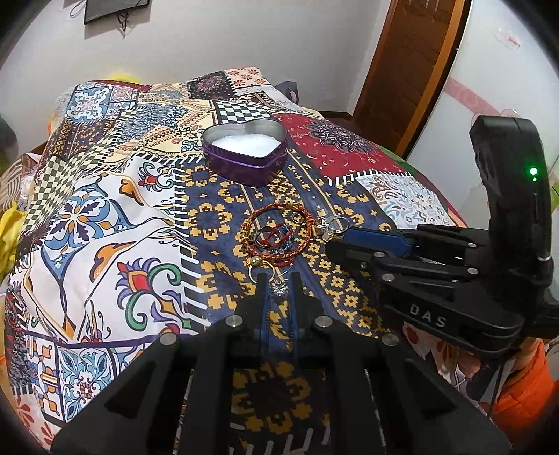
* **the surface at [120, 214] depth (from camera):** 14.7 cm
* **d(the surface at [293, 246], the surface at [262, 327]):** 9.9 cm
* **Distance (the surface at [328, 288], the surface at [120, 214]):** 17.8 cm
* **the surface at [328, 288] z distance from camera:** 14.3 cm
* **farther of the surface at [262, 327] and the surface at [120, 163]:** The surface at [120, 163]
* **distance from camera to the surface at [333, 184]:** 22.6 cm
